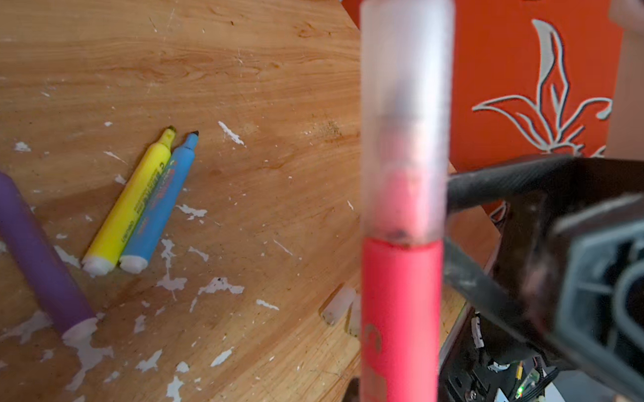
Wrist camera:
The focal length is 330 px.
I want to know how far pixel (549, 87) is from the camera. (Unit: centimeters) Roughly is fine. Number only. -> 51
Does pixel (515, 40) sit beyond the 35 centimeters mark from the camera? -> Yep.
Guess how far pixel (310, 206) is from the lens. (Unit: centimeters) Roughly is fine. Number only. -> 35
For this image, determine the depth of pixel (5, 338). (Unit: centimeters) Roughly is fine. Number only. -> 20
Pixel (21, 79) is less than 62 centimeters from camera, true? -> Yep.
